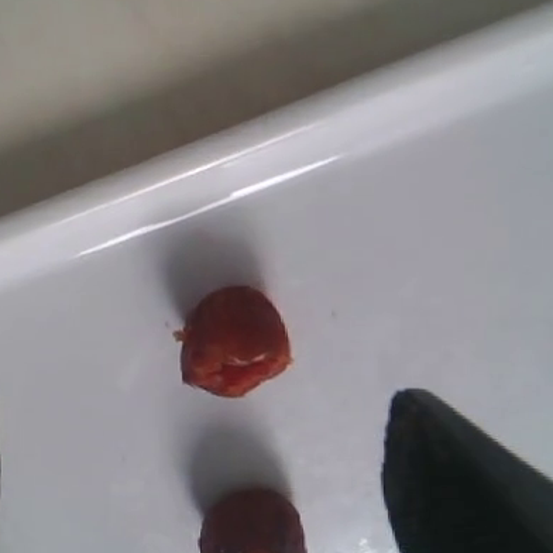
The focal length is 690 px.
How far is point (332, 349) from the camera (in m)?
0.183
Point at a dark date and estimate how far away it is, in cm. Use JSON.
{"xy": [253, 545], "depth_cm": 17.9}
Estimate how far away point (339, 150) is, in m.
0.168
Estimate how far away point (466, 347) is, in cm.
18.3
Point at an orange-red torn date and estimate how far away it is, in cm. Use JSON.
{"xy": [233, 339], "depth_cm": 16.2}
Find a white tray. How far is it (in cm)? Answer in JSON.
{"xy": [476, 161], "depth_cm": 17.1}
